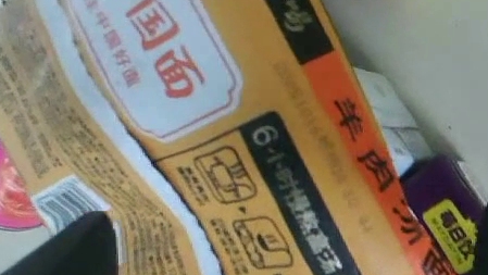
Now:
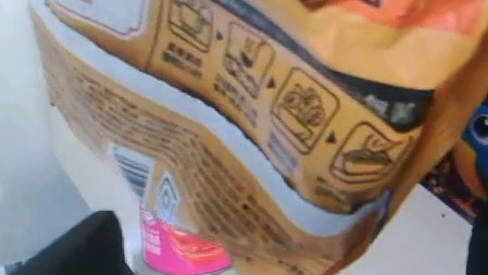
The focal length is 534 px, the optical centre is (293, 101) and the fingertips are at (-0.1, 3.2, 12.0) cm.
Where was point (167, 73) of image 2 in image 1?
[174, 180]
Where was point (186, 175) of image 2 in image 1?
[140, 249]
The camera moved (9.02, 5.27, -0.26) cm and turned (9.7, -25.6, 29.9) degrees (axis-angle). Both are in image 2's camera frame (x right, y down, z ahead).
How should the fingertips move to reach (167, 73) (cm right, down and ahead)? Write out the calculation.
Match in image 1: (174, 180)
Lens distortion: small
With the camera's turn undone = (174, 180) rotated by (-9.7, 25.6, -29.9) degrees = (491, 264)
Shift in x = 491 − 167 = 324 px
Pixels from centre = 491 − 293 = 198 px
Depth = (focal length × move right − pixels from centre × move ahead) / shift = (534 × 9.02 − 198 × (-0.26)) / 324 = (4816.68 − (-51.48)) / 324 = 4868.16 / 324 = 15.0 cm
Right of the camera = (x − centre x) × depth / focal length = (167 − 293) × 15.0 / 534 = -3.5 cm
Down from the camera = (y − centre y) × depth / focal length = (73 − 101) × 15.0 / 534 = -0.8 cm
Offset = (right, down, depth) − fingertips = (-3.5, -0.8, 15.0) − (-0.1, 3.2, 12.0) = (-3.4, -4.0, 3.0) cm
Between the fingers? no
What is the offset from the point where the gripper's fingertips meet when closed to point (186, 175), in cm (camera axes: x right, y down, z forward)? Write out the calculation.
Match in image 1: (140, 249)
Lens distortion: small
With the camera's turn undone = (140, 249) rotated by (-9.7, 25.6, -29.9) degrees = (498, 349)
Shift in x = 498 − 186 = 312 px
Pixels from centre = 498 − 293 = 205 px
Depth = (focal length × move right − pixels from centre × move ahead) / shift = (534 × 9.02 − 205 × (-0.26)) / 312 = (4816.68 − (-53.3)) / 312 = 4869.98 / 312 = 15.6 cm
Right of the camera = (x − centre x) × depth / focal length = (186 − 293) × 15.6 / 534 = -3.1 cm
Down from the camera = (y − centre y) × depth / focal length = (175 − 101) × 15.6 / 534 = 2.2 cm
Offset = (right, down, depth) − fingertips = (-3.1, 2.2, 15.6) − (-0.1, 3.2, 12.0) = (-3.0, -1.0, 3.6) cm
Between the fingers? no
